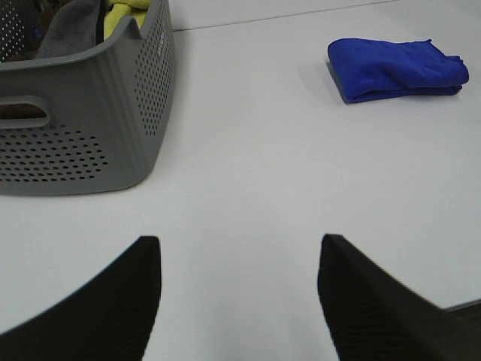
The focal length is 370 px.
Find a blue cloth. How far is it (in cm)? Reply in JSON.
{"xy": [374, 69], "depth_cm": 52.6}
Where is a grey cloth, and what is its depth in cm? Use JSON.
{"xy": [72, 30], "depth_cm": 47.6}
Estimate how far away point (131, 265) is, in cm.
9.4
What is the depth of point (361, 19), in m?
0.70
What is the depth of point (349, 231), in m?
0.41
